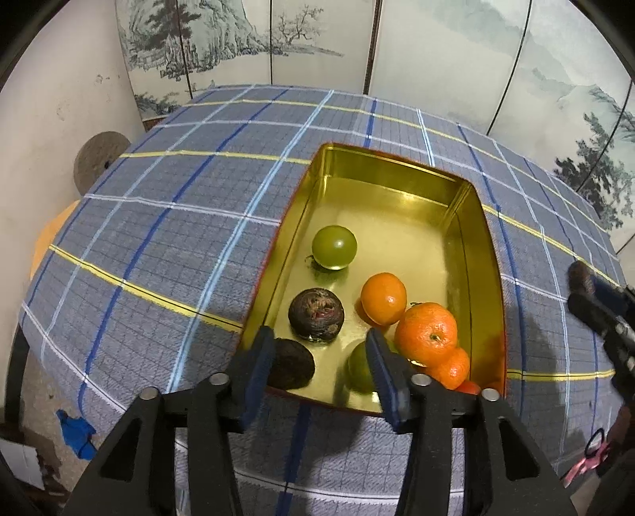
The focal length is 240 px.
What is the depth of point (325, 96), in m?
0.441
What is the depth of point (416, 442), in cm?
4.9
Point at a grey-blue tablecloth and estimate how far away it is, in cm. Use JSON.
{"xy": [158, 222], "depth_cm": 23.1}
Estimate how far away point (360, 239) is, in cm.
22.7
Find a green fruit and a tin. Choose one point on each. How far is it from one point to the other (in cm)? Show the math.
Green fruit: at (333, 247), depth ≈ 18.6 cm
Tin: at (468, 222), depth ≈ 22.5 cm
Offset across the image ≈ 15.4 cm
Depth offset = 22.5 - 18.6 = 3.9 cm
Distance = sqrt(offset across the image^2 + depth offset^2) = sqrt(15.4^2 + 3.9^2) = 15.9 cm
